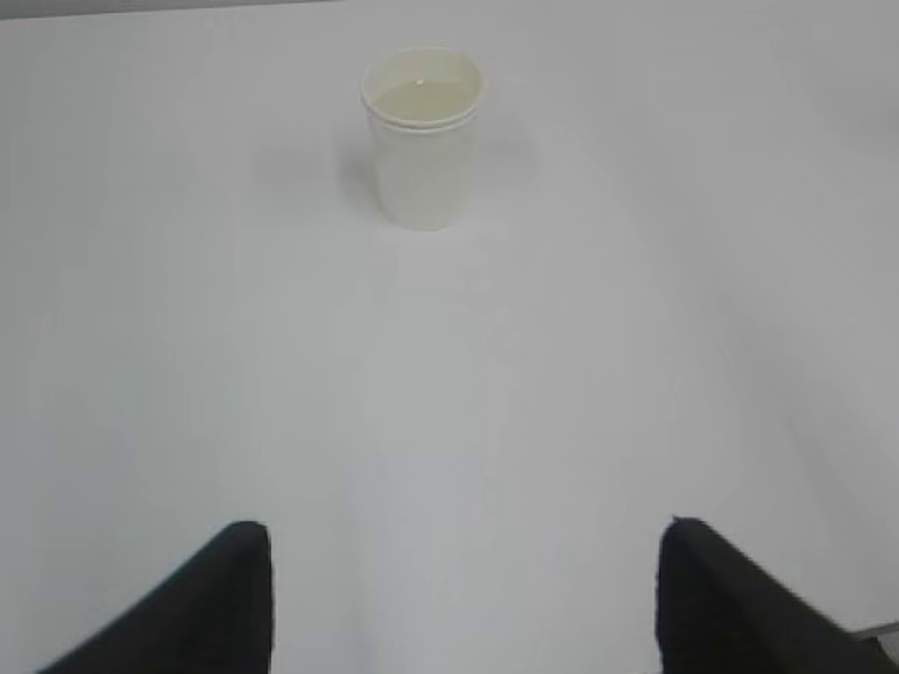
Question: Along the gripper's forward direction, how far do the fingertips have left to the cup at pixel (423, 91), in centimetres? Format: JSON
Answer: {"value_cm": 41.5}

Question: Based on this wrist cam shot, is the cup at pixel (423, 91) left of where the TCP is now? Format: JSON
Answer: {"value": true}

